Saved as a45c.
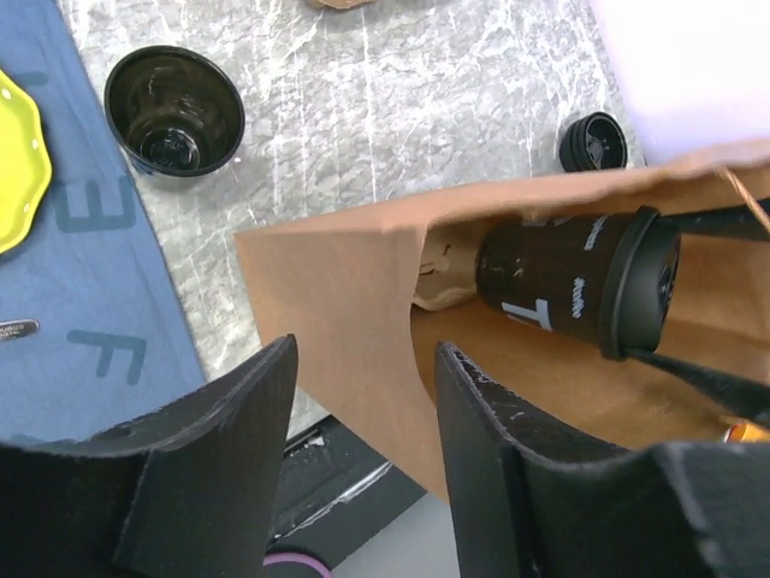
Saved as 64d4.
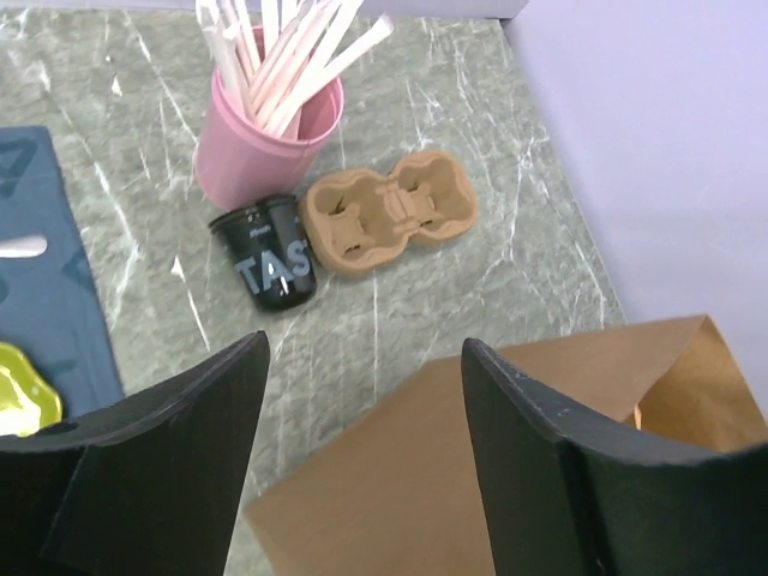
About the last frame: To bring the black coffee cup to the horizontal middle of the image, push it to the right.
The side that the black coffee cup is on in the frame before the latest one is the right.
